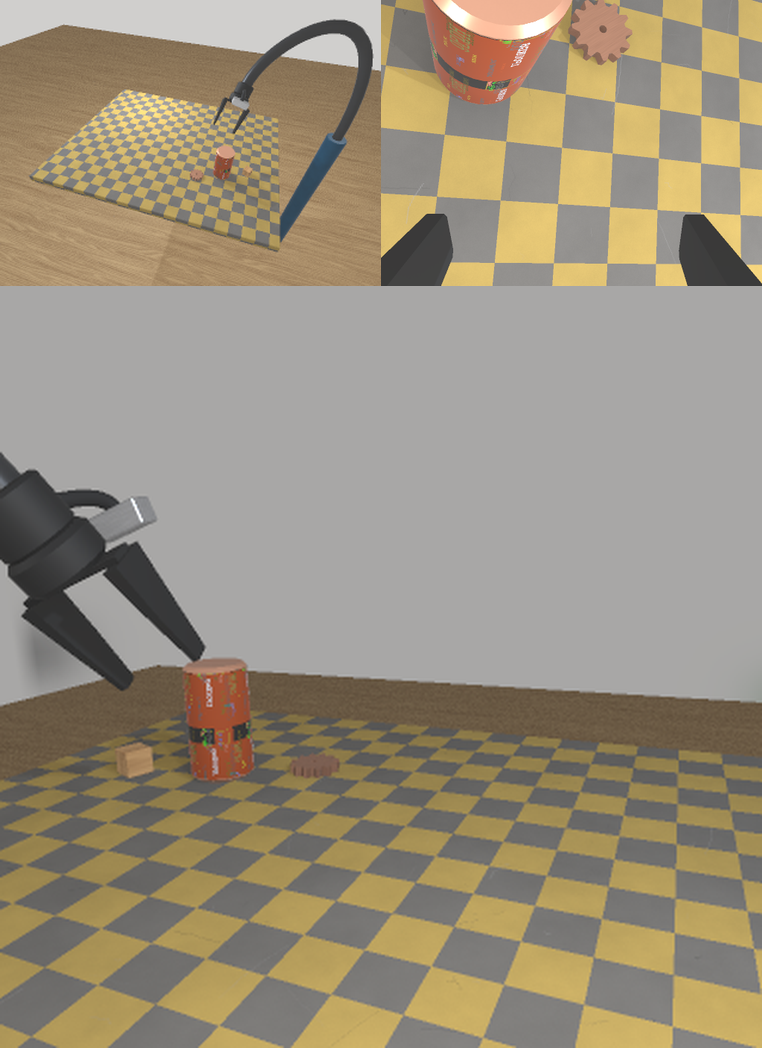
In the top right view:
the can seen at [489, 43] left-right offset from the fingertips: Left 0.033 metres
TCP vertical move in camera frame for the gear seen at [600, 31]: Up
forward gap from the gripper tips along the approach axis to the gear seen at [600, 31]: 0.194 metres
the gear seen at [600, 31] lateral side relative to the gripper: Right
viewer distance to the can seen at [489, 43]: 0.145 metres
